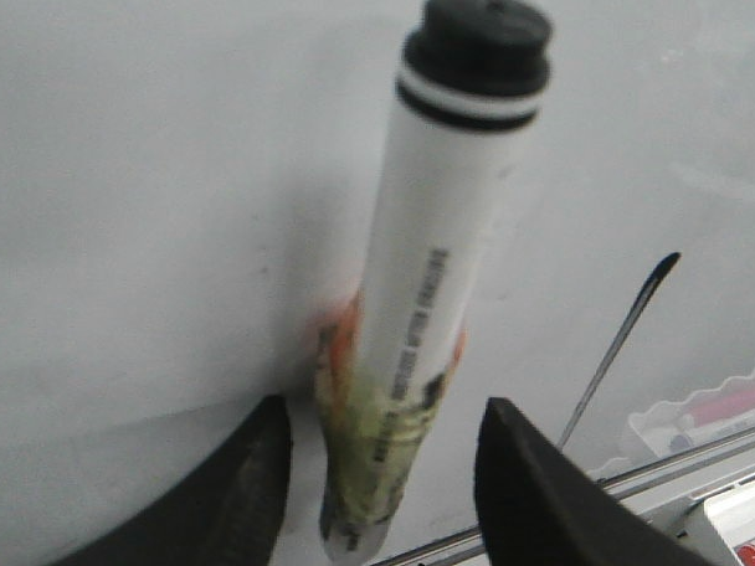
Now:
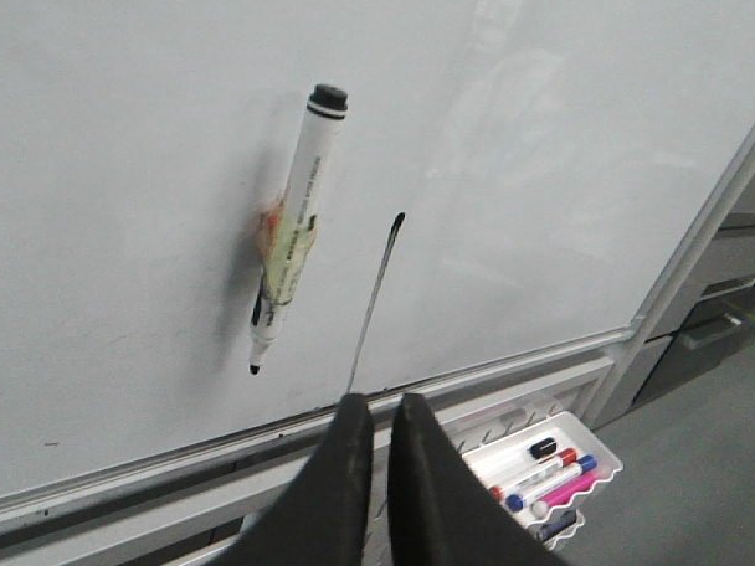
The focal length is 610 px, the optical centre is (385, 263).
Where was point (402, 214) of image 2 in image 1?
[673, 256]
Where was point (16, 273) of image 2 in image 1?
out of view
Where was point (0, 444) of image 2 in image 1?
out of view
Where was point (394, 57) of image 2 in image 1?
out of view
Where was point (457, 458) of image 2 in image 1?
on the gripper
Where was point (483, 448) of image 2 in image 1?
[737, 489]
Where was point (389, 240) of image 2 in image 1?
[636, 303]
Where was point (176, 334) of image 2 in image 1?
hidden
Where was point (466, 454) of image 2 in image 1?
[709, 501]
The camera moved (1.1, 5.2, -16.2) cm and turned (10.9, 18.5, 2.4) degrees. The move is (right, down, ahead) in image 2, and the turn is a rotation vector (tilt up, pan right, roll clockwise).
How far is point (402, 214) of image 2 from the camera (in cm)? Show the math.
Match in image 1: (673, 256)
Lens distortion: small
Without the rotation = (673, 256) rotated by (-10.9, -18.5, -2.4) degrees = (461, 362)
Disparity in y = 362 - 214 = 148 px
Pixels from centre = 362 - 263 = 99 px
Depth = (focal length * move down - pixels from centre * move ahead) / disparity = (610 * 5.2 - 99 * (-16.2)) / 148 = (3172 - (-1603.8)) / 148 = 4775.8 / 148 = 32.3 cm
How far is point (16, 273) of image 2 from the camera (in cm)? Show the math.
Match in image 1: out of view, so can't triangulate
Depth ≈ 21.2 cm
